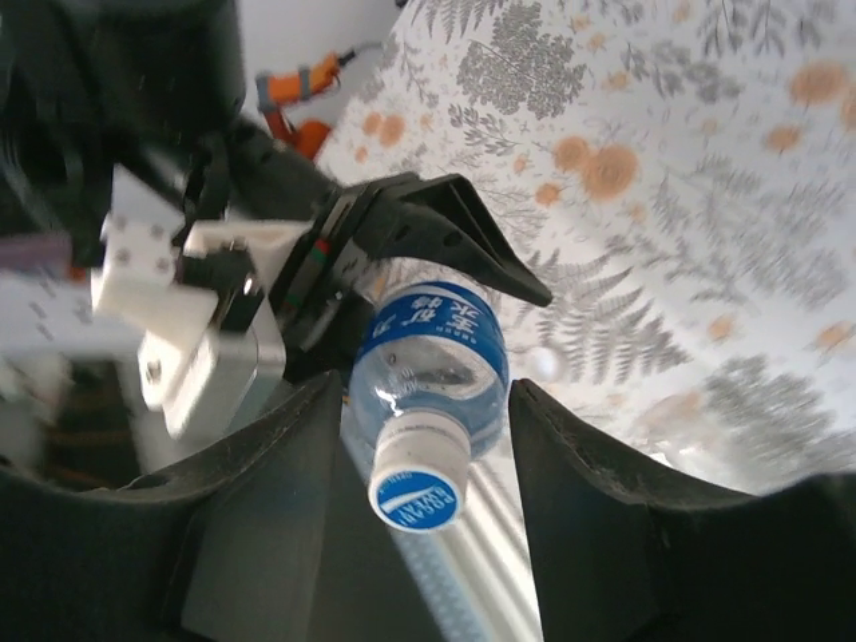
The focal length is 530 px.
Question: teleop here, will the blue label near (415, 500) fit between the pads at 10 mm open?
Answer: No

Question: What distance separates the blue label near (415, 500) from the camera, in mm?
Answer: 158 mm

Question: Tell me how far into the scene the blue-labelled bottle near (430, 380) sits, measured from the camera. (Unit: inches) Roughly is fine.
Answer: 7 in

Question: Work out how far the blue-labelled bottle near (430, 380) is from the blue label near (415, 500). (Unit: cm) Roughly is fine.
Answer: 4 cm

